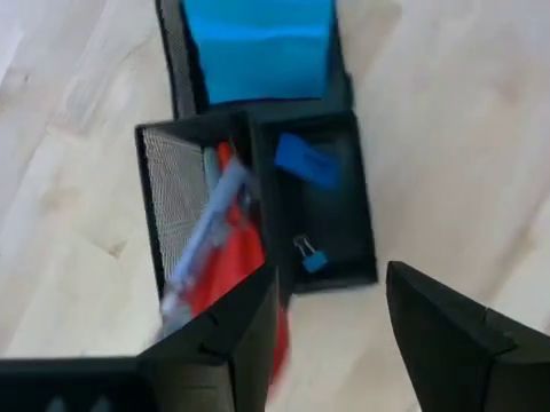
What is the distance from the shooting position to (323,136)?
0.822ft

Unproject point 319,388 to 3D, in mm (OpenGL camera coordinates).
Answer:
(31, -130, -259)

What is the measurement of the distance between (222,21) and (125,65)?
0.11 m

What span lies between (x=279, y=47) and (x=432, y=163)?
0.12 meters

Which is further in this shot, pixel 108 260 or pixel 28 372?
pixel 108 260

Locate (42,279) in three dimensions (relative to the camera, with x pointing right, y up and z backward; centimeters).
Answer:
(-17.5, -5.6, -28.7)

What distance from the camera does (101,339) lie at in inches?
11.12

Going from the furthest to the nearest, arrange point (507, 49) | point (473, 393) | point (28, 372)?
point (507, 49), point (473, 393), point (28, 372)

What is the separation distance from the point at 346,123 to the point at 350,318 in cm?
13.4

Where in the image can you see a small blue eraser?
(306,160)

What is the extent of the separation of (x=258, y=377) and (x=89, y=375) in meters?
0.05

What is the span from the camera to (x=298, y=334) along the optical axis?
0.26 meters

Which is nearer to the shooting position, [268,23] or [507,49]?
[268,23]

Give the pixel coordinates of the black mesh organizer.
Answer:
(165, 182)

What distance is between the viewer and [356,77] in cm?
24.8

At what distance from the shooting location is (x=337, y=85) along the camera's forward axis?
24.5 centimetres

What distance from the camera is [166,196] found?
17.7 centimetres

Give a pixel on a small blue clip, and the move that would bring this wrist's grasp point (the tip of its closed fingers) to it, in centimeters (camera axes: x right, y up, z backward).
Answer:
[311,254], offset (0.9, -1.3, -14.5)

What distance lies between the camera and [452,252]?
0.24m

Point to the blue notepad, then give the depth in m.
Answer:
(258, 46), 0.205 m

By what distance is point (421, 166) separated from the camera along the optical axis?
24.4cm
